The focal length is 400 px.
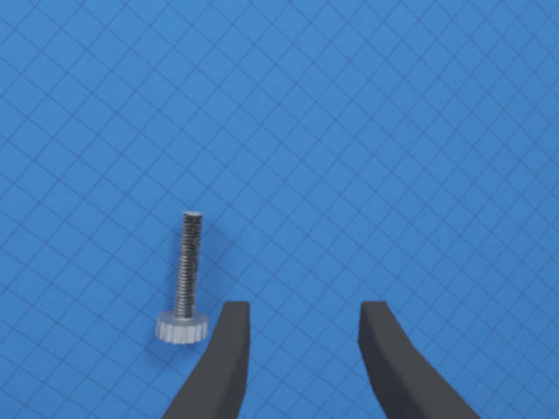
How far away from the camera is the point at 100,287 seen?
23.0 centimetres

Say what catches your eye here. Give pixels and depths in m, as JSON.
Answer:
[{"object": "bolt", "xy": [183, 315], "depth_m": 0.220}]

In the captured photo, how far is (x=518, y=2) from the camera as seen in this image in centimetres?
25.7

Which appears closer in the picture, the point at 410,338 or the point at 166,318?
the point at 166,318

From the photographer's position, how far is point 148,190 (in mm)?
229

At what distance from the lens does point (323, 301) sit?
253mm

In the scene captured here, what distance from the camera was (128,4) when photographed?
218 mm

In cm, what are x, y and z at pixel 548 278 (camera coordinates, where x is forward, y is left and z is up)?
(27.9, -18.8, -4.8)

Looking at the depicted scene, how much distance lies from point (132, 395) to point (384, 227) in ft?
0.61

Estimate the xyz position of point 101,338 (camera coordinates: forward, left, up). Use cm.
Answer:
(23.2, 10.3, -7.5)

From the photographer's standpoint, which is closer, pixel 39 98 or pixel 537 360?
pixel 39 98

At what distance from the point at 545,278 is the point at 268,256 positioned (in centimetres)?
19.7

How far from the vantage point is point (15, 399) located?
0.746 feet

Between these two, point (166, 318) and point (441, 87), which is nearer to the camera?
point (166, 318)

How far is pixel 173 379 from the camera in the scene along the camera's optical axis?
0.24 m

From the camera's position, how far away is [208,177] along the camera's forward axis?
234 mm

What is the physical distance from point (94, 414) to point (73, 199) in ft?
0.42

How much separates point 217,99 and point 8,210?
130mm
